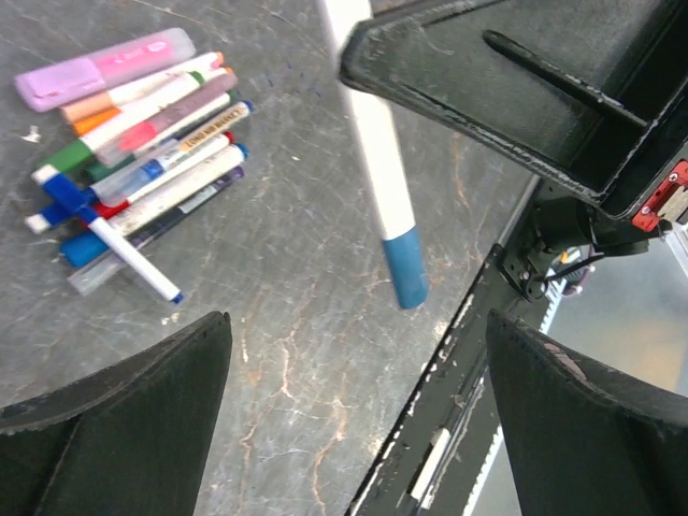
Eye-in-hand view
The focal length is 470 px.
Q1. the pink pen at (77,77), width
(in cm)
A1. 2.3 cm wide.

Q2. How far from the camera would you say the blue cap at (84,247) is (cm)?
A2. Roughly 28.1 cm from the viewpoint.

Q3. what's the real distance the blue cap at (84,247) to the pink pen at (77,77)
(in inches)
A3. Around 4.2 in.

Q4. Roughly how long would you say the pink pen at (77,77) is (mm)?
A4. Approximately 118 mm.

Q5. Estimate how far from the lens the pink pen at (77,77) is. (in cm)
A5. Roughly 28.8 cm from the viewpoint.

